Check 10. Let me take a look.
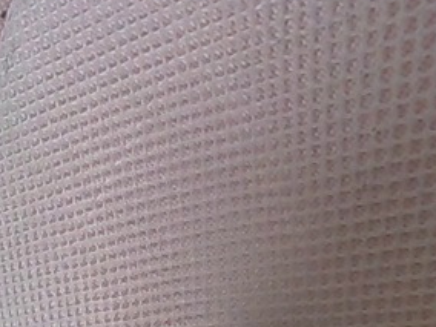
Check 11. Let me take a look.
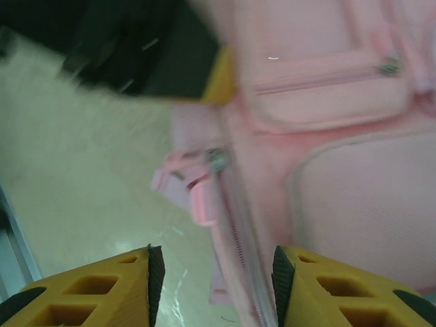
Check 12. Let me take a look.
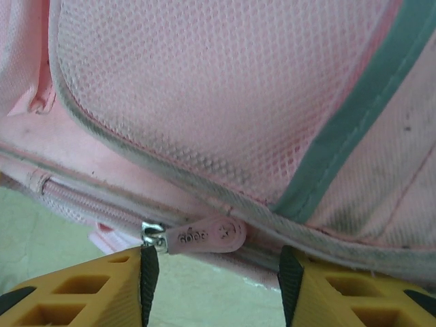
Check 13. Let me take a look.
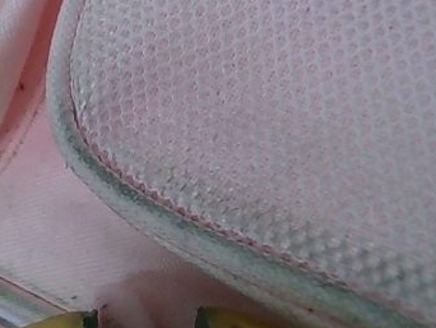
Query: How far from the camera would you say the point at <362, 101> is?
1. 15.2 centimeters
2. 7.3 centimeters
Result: 2.
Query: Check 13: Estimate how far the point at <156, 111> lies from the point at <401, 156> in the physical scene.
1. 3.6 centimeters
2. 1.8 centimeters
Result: 1.
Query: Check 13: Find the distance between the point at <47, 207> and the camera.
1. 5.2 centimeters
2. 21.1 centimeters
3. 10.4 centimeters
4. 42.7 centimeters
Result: 3.
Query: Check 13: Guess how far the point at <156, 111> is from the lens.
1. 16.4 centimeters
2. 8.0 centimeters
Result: 2.
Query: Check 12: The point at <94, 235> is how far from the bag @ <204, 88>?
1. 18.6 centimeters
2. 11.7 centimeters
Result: 1.
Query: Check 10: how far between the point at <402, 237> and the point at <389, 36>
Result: 2.7 centimeters
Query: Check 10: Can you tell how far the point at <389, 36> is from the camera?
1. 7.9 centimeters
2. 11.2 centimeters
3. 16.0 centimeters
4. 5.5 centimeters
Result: 1.
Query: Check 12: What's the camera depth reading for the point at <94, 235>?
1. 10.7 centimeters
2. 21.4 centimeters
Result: 2.
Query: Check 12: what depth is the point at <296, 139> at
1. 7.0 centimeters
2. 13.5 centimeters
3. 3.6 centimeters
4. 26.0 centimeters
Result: 1.
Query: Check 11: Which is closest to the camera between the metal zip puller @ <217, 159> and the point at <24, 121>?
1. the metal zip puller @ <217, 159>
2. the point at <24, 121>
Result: 1.
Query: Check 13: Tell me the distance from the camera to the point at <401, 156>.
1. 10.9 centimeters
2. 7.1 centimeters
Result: 2.
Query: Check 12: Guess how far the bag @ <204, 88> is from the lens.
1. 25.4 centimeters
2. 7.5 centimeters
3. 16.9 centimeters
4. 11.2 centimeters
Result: 2.
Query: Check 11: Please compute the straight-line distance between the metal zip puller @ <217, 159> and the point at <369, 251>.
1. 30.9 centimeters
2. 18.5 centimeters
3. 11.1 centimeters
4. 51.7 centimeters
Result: 3.
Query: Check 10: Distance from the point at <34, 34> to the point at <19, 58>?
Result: 0.7 centimeters
